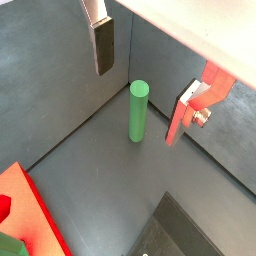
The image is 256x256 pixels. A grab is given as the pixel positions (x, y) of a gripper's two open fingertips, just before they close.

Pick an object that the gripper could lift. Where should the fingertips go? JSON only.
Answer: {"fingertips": [[123, 103], [152, 107]]}

